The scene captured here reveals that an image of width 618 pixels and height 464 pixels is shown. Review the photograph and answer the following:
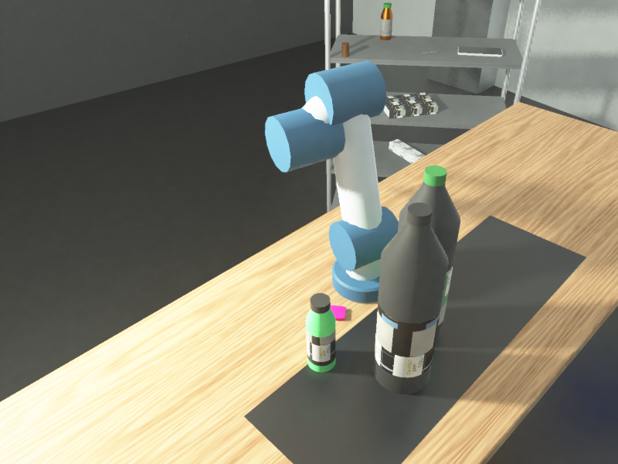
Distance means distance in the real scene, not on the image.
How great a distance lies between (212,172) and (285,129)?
2.021 metres

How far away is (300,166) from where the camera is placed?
84.8 centimetres

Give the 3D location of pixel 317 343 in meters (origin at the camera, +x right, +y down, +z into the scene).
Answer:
(0.013, 0.169, 0.809)

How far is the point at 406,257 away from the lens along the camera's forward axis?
671 mm

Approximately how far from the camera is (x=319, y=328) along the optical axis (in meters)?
0.791

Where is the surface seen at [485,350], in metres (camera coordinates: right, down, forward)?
(0.289, 0.194, 0.874)

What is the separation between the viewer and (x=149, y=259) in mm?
2215

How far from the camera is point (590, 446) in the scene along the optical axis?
4.910 feet

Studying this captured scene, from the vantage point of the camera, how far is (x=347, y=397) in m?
0.810

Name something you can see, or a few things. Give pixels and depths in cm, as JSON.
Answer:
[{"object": "bottle", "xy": [409, 303], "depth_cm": 69.8}]

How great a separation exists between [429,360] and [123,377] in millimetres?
482

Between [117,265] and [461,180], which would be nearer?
[461,180]

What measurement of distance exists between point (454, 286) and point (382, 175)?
1.273 m

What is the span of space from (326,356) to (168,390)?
253 mm

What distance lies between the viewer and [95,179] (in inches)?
108.21

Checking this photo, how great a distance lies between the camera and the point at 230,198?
2565mm

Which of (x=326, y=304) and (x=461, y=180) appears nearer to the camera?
(x=326, y=304)

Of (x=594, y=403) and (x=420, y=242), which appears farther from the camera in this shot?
(x=594, y=403)
